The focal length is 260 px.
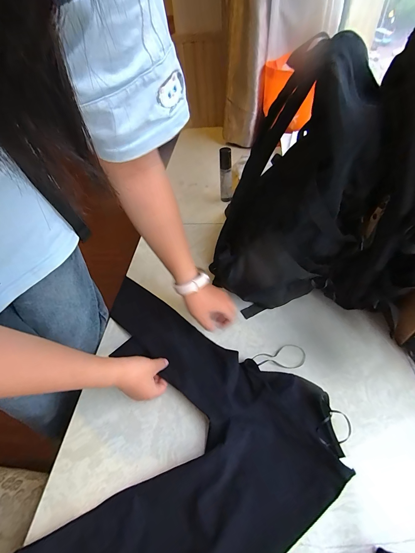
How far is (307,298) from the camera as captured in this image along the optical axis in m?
0.594

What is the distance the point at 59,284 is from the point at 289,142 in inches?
31.30

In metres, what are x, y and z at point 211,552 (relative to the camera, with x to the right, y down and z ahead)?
(0.005, 0.352, 0.333)

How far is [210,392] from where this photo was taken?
421 mm

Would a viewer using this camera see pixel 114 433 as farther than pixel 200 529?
Yes

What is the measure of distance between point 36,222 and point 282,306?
0.475 m

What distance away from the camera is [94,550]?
0.331 meters

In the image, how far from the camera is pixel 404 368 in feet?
1.561

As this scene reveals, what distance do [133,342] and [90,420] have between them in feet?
0.476

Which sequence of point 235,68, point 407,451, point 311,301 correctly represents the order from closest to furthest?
point 407,451, point 311,301, point 235,68

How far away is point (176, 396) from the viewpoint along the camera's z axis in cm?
46.5

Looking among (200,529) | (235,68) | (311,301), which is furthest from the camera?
(235,68)

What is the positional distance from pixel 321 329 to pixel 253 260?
0.698 ft

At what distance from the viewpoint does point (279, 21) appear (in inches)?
34.13

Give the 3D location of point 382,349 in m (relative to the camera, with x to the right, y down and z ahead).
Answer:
(0.338, 0.141, 0.507)

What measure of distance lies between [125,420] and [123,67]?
1.591 feet

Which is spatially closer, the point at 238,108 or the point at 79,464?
the point at 79,464

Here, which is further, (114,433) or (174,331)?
(174,331)

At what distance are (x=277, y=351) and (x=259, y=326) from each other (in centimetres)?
6.8

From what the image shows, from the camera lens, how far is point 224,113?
113.5cm

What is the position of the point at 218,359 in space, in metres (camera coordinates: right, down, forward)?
(0.020, 0.150, 0.476)

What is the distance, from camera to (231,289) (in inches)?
21.04

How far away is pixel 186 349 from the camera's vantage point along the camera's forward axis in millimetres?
491
